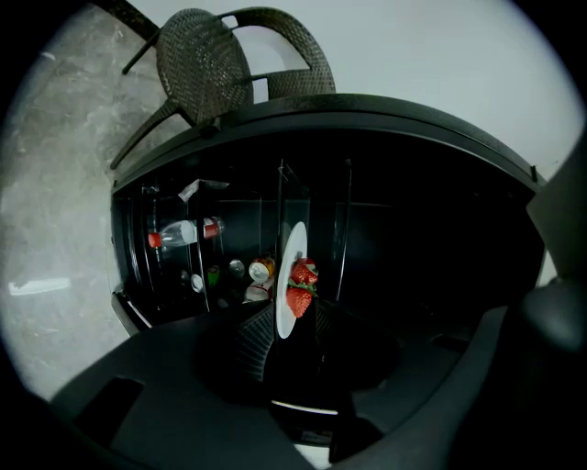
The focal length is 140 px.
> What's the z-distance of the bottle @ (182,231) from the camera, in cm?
About 33.1 centimetres from the camera.
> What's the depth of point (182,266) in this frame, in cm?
I'd say 38.7 centimetres.
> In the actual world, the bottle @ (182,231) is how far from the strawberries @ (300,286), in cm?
I get 36.8 centimetres.
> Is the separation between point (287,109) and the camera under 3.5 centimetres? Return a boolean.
false
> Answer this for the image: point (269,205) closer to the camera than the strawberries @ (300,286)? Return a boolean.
false
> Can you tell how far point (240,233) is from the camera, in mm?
Roughly 440 millimetres.
